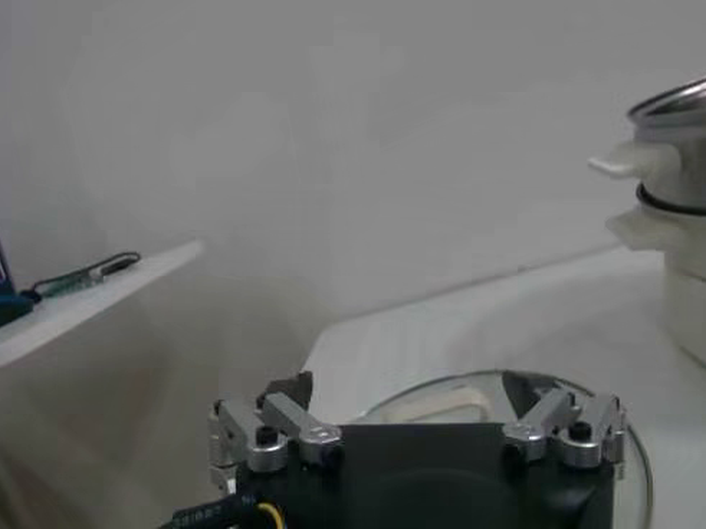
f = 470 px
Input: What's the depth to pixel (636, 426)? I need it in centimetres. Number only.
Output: 35.5
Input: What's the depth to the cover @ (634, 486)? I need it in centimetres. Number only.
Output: 30.5
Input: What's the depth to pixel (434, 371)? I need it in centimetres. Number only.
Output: 53.6
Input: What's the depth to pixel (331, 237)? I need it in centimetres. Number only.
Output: 76.8
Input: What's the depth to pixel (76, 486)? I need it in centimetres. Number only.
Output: 103.1
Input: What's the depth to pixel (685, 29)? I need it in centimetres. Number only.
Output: 60.3
